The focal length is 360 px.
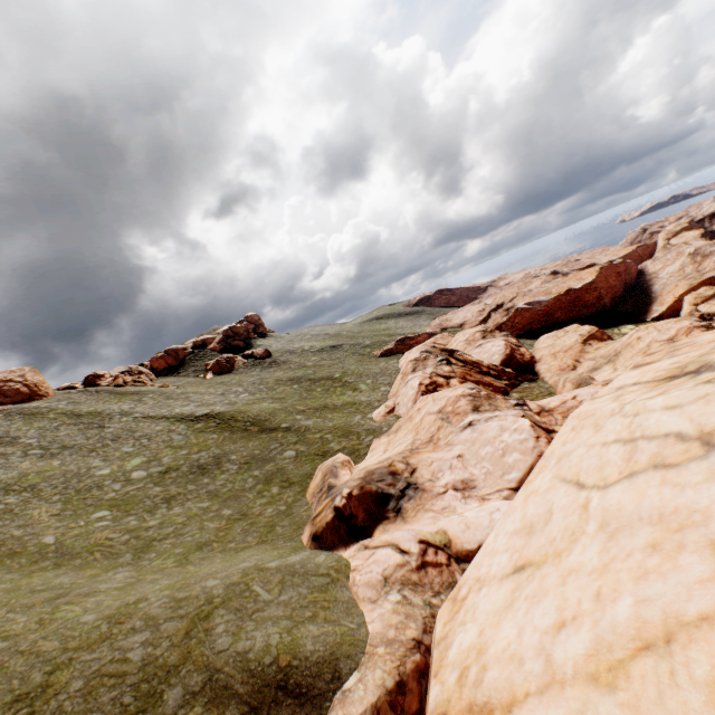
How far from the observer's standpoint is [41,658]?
1208 cm

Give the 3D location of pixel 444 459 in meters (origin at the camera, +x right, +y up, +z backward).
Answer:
(6.04, -7.14, -24.95)

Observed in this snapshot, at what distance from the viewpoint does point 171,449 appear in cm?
3638

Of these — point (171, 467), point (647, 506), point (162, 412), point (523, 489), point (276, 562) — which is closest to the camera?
point (647, 506)

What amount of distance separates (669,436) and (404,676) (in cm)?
1238

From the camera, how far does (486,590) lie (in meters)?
4.06

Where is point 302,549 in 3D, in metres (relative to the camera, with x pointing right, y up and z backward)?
(-3.22, -11.16, -20.83)

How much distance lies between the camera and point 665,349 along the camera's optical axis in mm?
6641

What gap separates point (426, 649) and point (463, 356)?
119ft

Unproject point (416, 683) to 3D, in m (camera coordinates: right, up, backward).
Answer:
(1.89, -10.50, -11.52)

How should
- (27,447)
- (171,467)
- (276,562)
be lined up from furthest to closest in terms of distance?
1. (27,447)
2. (171,467)
3. (276,562)

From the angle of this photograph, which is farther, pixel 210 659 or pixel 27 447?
pixel 27 447

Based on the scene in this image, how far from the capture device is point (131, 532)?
78.2ft

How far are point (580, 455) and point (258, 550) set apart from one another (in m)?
20.7

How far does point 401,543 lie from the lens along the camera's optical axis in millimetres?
17906

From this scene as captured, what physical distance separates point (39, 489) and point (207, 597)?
23.2 meters

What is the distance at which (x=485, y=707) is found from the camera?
2.80 metres

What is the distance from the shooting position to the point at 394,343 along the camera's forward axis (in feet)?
240

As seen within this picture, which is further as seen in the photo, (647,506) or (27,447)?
(27,447)

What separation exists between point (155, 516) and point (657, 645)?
30.4m

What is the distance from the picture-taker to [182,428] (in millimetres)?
41094

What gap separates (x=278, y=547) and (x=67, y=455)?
27.5m

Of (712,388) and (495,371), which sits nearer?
(712,388)
